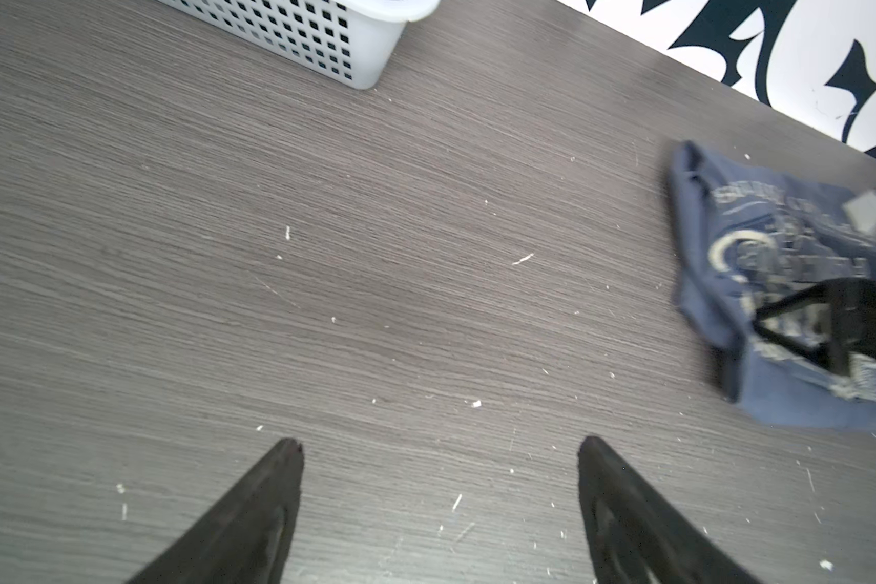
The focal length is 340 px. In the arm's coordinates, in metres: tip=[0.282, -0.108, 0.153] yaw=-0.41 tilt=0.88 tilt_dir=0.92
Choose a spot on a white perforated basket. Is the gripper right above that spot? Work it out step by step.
White perforated basket: at (305, 27)
Spot straight below the gripper: (370, 434)
Gap right in the picture ≈ -0.068 m
Gap up in the picture ≈ 0.252 m
Picture right, in the arm's axes = (cos(yaw), sin(yaw)) = (cos(-0.41), sin(-0.41)) = (0.917, -0.399)
Picture up, in the arm's axes = (-sin(yaw), cos(yaw)) = (0.399, 0.917)
Move = gap right · picture right + gap up · picture up = -0.068 · (0.917, -0.399) + 0.252 · (0.399, 0.917) = (0.038, 0.258) m
Target = tip + move = (0.282, -0.108) + (0.038, 0.258) = (0.320, 0.150) m
Distance to move = √(0.038² + 0.258²) = 0.261 m
Lined up (within 0.02 m)? 0.261 ≥ 0.02, so no
